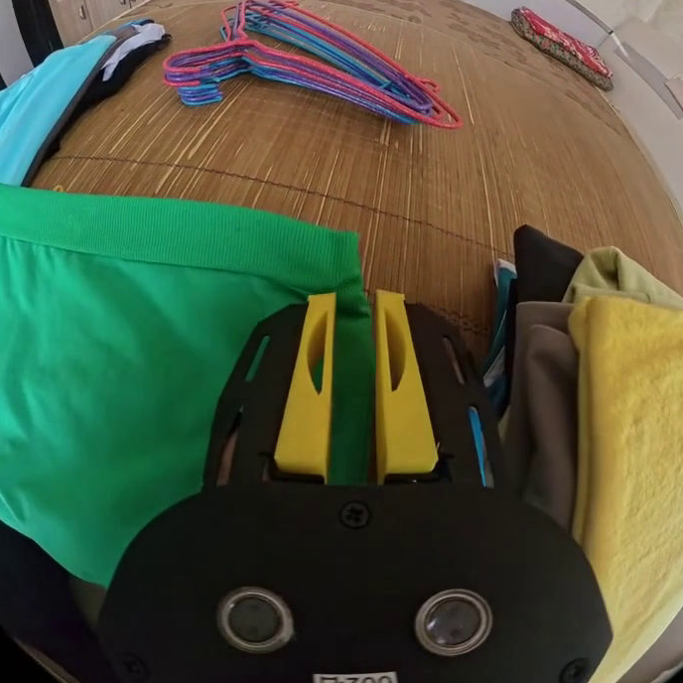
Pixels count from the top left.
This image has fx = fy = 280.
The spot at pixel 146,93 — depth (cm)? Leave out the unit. 25.2
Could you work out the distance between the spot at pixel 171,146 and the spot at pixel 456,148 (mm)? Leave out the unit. 379
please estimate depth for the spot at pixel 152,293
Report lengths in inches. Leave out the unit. 7.7
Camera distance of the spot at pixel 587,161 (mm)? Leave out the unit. 394
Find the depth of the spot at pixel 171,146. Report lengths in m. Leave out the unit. 0.241
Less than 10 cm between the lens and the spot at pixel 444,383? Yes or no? Yes
